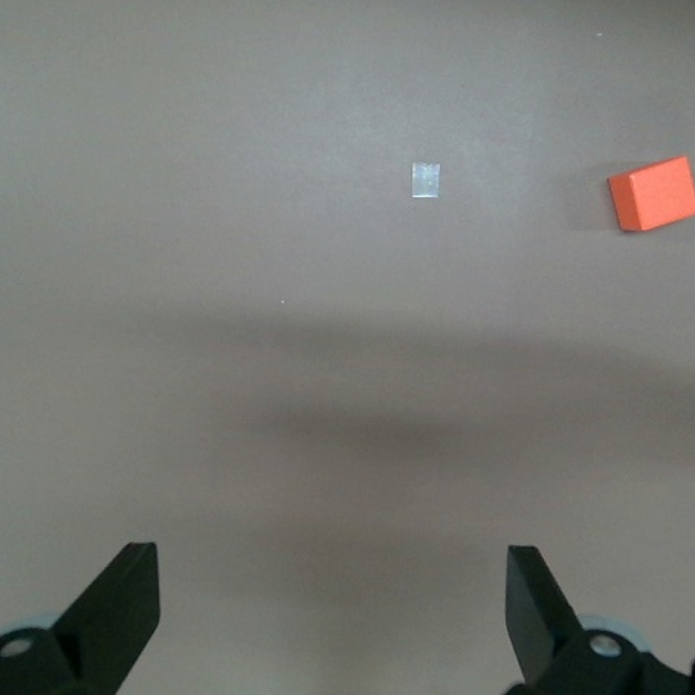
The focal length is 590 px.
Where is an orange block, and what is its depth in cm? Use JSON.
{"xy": [652, 194], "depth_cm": 48.6}
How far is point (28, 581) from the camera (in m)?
0.628
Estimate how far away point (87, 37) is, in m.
0.514
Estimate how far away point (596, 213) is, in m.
0.535
